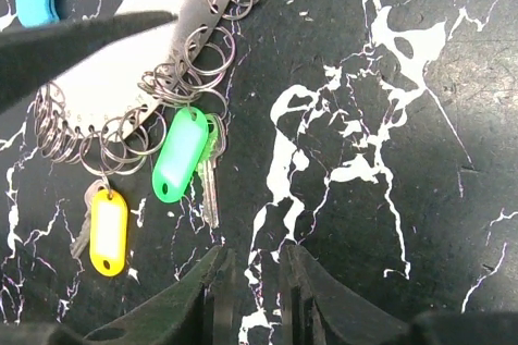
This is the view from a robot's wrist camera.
1. Could the gripper sweep through the whole right half of the photo and hit the silver key located at 81,243?
No.
2. Which half of the photo should I crop off to keep the silver key located at 81,243, right or left?
Right.
3. If the image is split into two equal columns numbered 0 and 1 from the right, which holds the yellow-headed key located at 109,209, column 0 or column 1?
Column 1.
